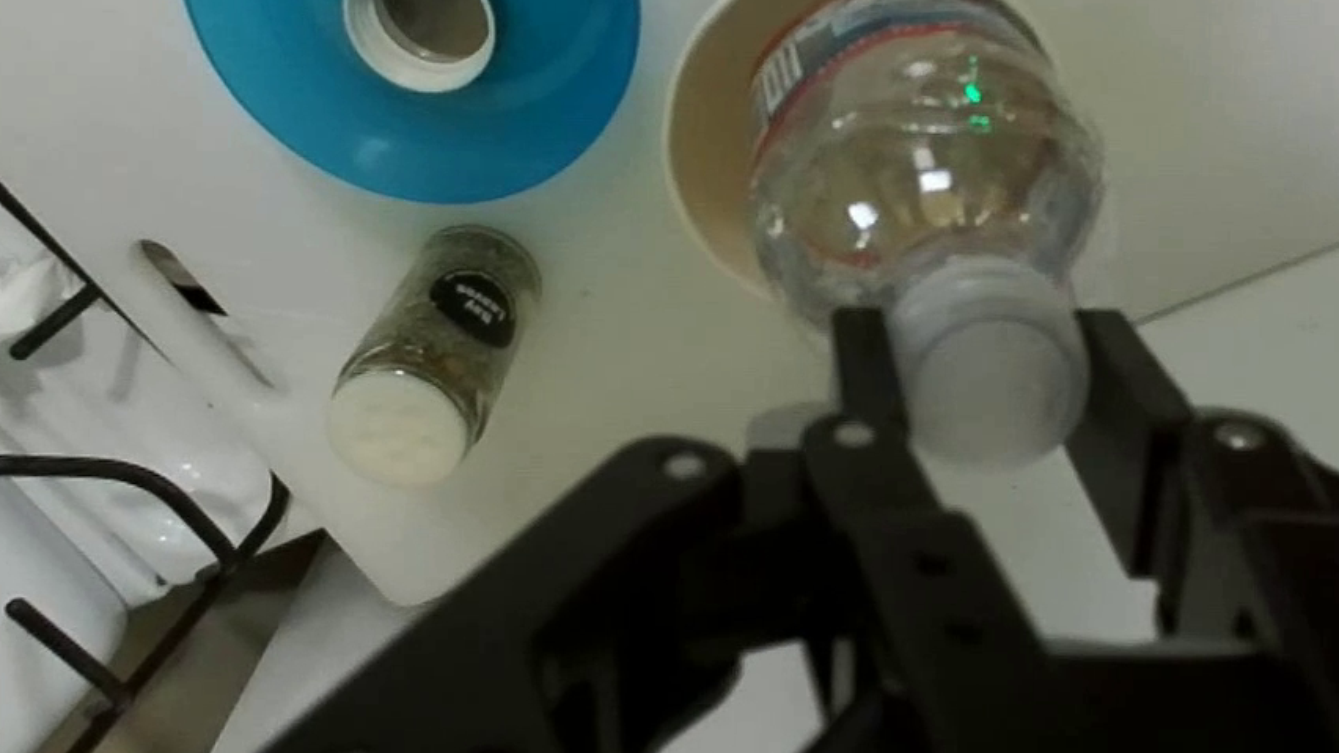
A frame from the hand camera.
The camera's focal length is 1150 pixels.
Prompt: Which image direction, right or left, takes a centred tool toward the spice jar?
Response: left

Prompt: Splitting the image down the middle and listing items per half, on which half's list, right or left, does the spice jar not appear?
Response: right

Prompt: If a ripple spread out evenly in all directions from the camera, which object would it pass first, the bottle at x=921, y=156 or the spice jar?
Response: the bottle

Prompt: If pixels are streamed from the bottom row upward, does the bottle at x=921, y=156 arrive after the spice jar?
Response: yes

